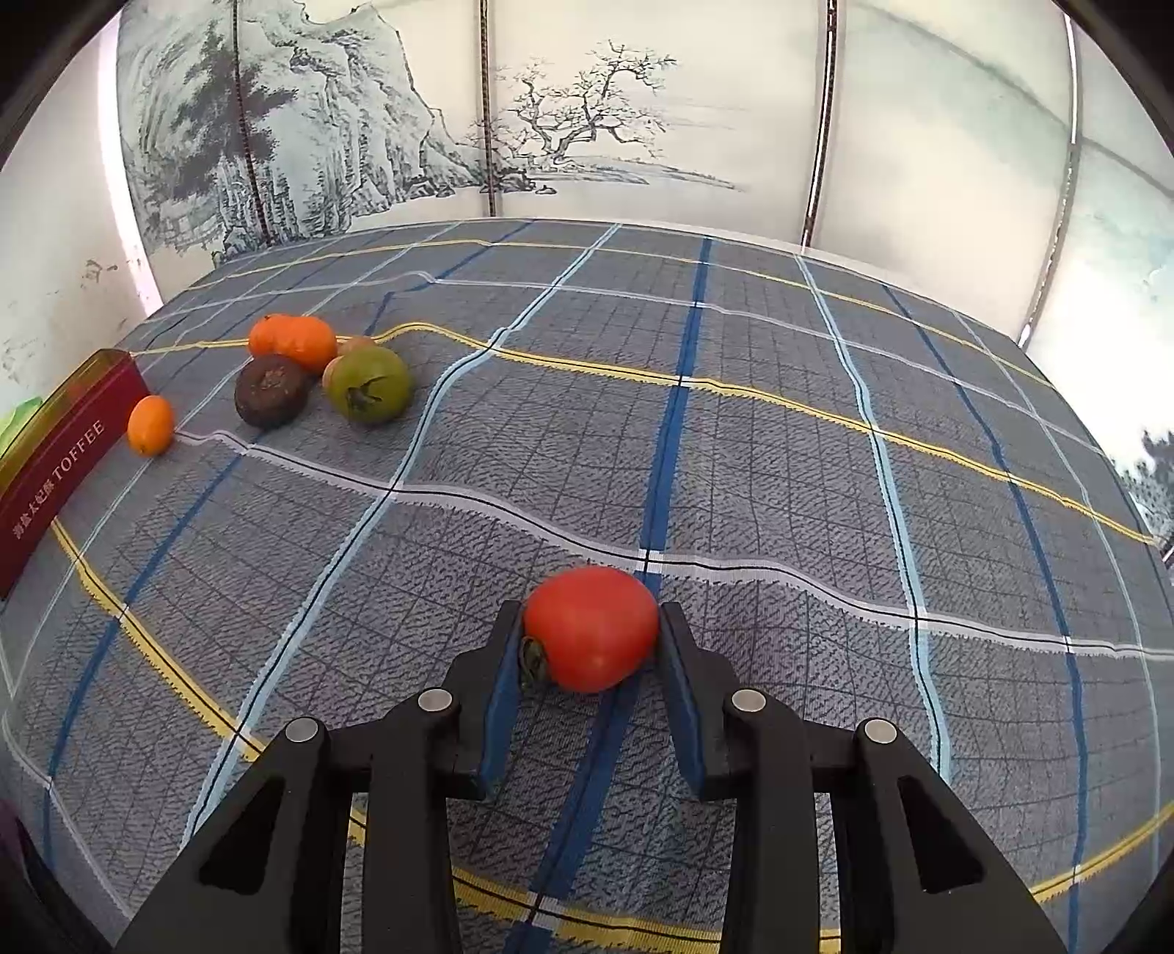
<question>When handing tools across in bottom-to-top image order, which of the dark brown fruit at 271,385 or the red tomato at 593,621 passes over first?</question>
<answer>the red tomato</answer>
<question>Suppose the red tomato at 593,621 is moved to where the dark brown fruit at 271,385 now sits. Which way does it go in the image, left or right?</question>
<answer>left</answer>
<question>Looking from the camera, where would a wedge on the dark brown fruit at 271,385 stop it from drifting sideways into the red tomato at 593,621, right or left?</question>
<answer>right</answer>
